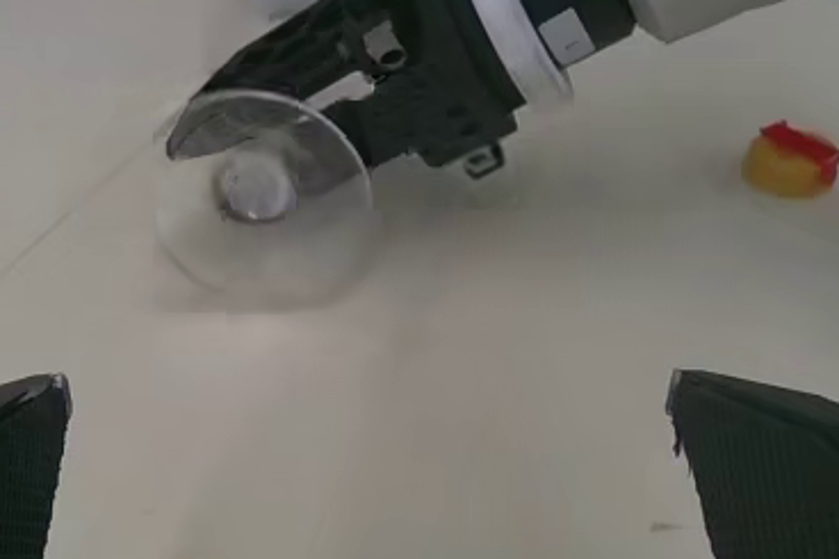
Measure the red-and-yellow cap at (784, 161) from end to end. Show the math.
True span ≈ 3.1 cm
Endpoints: (748, 147), (834, 181)
Span in pixels = √((834 − 748)² + (181 − 147)²) = 92 px
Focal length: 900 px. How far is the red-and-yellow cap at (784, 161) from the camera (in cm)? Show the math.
Depth = focal length × true span ÷ span in pixels = 900 × 3.1 ÷ 92 = 30.3 cm
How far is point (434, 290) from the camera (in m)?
0.29
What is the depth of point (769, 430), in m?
0.08
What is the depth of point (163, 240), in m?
0.32
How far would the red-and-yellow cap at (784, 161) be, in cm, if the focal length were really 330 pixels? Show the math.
Depth = focal length × true span ÷ span in pixels = 330 × 3.1 ÷ 92 = 11.1 cm
